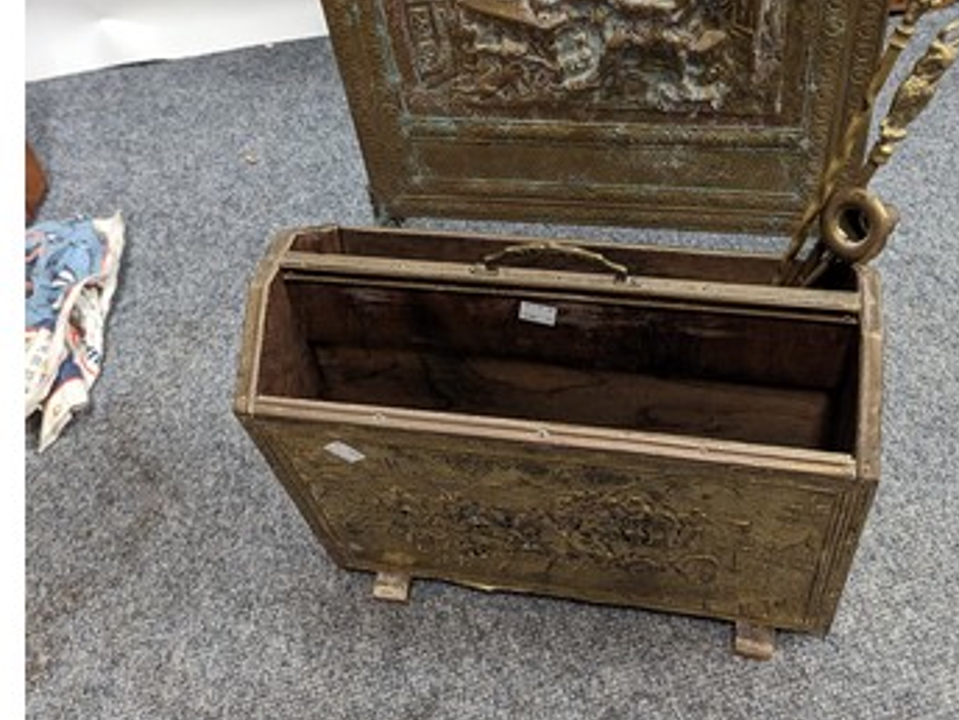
The brass handle on rack sits 31.6 in from the camera.
Looking at the brass fireplace tool at 854,168 and the folded fabric, the one further back is the folded fabric.
The camera is separated from the point at 112,48 by 54.8 in.
The depth of the point at 935,606 is 32.0 in.
From where the picture was taken, the point at 118,71 is about 55.0 in away.
The vector from the point at 935,606 to the brass handle on rack at 553,252 has a length of 14.9 in.
The segment joining the brass fireplace tool at 854,168 and the folded fabric at 68,313 has a length of 27.2 in.
The depth of the point at 302,288 is 30.6 in.
